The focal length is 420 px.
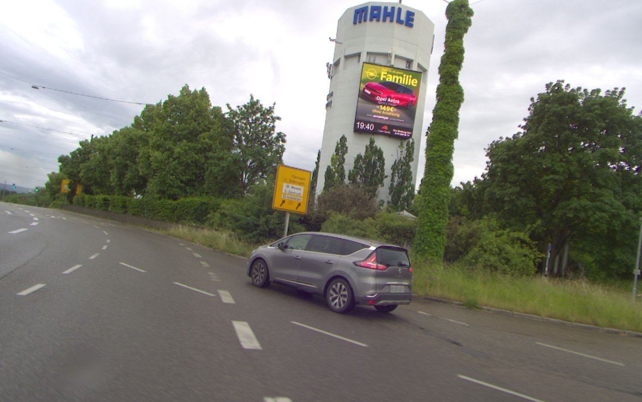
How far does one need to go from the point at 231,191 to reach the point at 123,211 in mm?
15784

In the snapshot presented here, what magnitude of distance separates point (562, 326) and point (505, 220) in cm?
1509

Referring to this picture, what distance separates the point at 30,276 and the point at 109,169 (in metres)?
53.0

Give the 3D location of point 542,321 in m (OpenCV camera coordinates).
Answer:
(6.91, 3.59, 12.66)

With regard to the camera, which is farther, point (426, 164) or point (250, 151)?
point (250, 151)

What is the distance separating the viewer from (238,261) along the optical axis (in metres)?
17.4

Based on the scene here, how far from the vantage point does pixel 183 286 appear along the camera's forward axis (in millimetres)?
9276

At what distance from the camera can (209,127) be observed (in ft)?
132

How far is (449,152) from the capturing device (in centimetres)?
1777

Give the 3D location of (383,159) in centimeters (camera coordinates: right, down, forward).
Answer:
(812, -513, 5469)

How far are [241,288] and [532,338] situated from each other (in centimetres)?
694

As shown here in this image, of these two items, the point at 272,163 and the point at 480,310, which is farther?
the point at 272,163

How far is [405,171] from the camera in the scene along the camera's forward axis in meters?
55.0

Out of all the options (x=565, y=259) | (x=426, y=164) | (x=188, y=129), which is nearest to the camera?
(x=426, y=164)

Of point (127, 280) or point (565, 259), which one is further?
point (565, 259)

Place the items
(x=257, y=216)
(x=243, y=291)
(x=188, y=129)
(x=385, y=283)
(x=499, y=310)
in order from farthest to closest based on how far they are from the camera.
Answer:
1. (x=188, y=129)
2. (x=257, y=216)
3. (x=499, y=310)
4. (x=243, y=291)
5. (x=385, y=283)

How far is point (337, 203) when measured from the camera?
2616cm

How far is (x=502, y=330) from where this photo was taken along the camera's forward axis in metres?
9.91

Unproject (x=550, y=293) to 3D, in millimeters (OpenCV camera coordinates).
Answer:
(7876, 3068, 14026)

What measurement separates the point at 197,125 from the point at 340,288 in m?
34.3

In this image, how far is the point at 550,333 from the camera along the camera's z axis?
1050 cm

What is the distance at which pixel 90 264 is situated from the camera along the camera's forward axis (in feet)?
34.7

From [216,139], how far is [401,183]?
2608 cm
